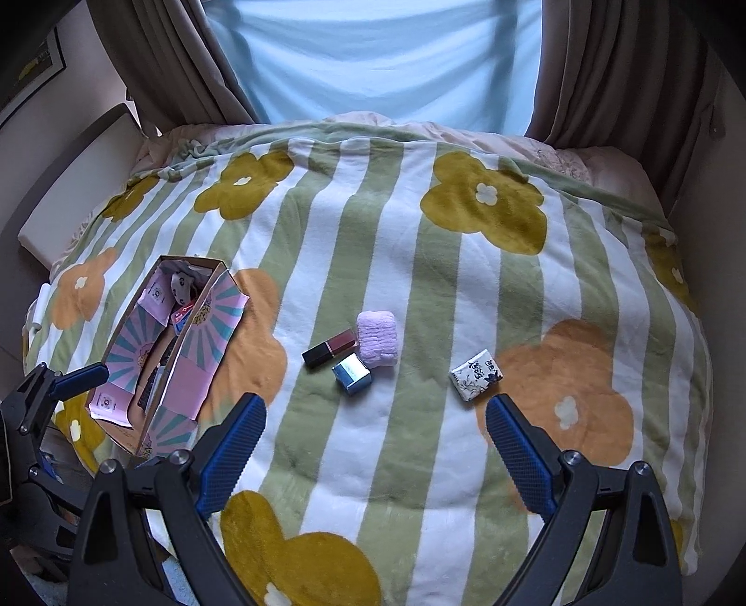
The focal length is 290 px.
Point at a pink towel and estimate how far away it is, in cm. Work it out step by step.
Location: (376, 341)
Opposite edges: (375, 311), (379, 365)
Size in the image = sqrt((379 - 375)^2 + (365 - 311)^2) = 54 px
Physical size: about 7.1 cm
Depth = focal length * physical size / size in the image = 290 * 7.1 / 54 = 38.1 cm
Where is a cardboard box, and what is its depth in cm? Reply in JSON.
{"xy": [167, 428], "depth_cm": 29.1}
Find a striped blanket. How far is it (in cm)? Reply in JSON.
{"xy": [382, 495], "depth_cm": 29.8}
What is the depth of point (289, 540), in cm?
26.3
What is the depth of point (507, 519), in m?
0.247
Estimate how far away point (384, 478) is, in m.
0.309
